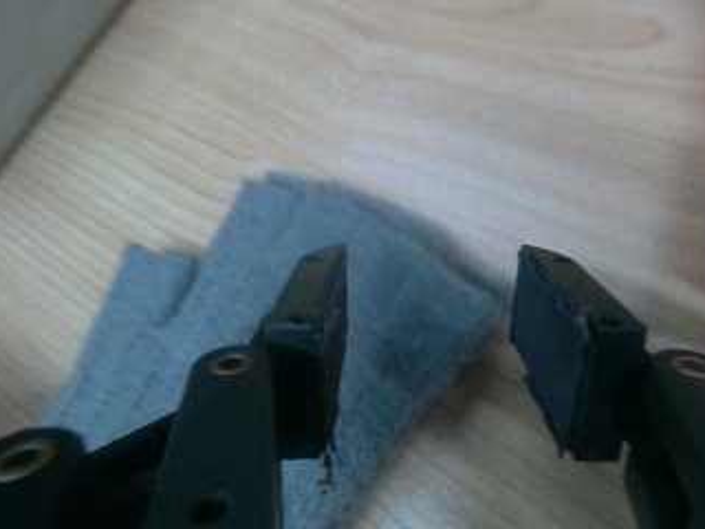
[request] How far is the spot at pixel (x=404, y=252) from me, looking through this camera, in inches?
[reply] 5 inches
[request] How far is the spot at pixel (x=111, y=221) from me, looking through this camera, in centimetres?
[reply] 20 centimetres
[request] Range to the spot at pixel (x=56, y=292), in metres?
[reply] 0.19 metres
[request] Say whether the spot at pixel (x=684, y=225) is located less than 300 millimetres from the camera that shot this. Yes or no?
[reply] yes
